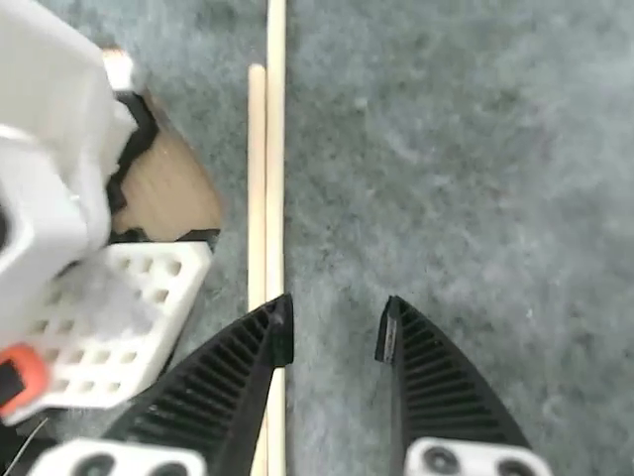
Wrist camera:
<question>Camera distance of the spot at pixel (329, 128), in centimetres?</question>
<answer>Approximately 14.9 centimetres</answer>
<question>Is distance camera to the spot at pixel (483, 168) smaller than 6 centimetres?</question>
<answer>No</answer>
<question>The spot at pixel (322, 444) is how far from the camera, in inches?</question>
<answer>Approximately 5.9 inches</answer>
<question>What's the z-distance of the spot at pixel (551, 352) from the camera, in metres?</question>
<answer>Approximately 0.139 metres</answer>
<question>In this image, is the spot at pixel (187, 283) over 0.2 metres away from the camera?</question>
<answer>No</answer>
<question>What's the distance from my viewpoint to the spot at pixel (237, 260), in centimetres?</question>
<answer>Approximately 15.2 centimetres</answer>
